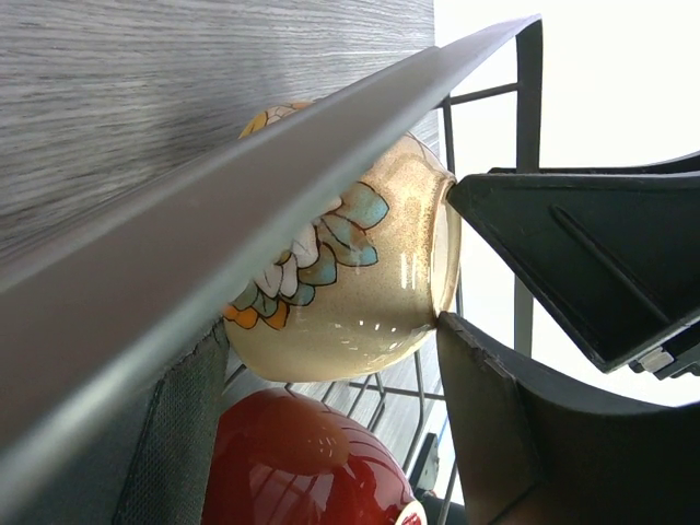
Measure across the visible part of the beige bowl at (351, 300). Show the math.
Physical span: about 8.1 cm
Edges: (266, 378), (447, 205)
Apparent span = sqrt((447 - 266)^2 + (378 - 205)^2) = 250 px
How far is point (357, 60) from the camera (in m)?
0.28
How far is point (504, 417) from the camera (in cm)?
8.6
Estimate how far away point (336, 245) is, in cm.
12.4
